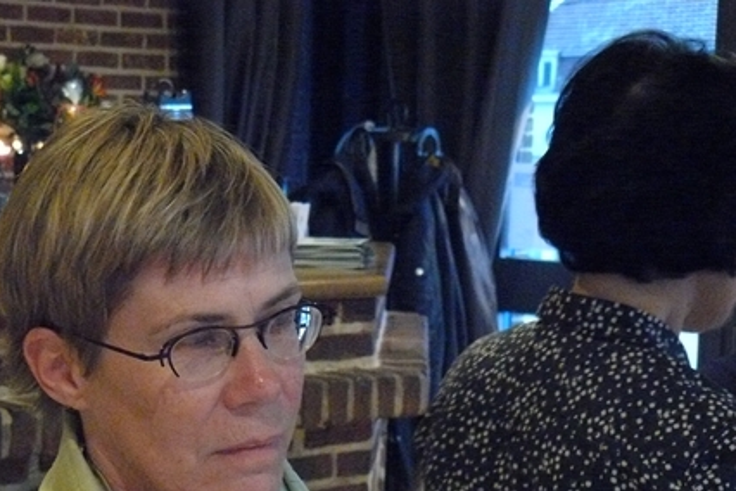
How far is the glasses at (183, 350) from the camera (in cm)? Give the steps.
Opposite edges: (78, 339), (316, 306)
Real size ≈ 15.2 cm
Size in pixels = √((316 − 78)² + (339 − 306)²) = 240 px
Focal length ≈ 2000 px
Distance from the camera = focal length × real size / size in pixels = 2000 × 15.2 / 240 = 126.7 cm
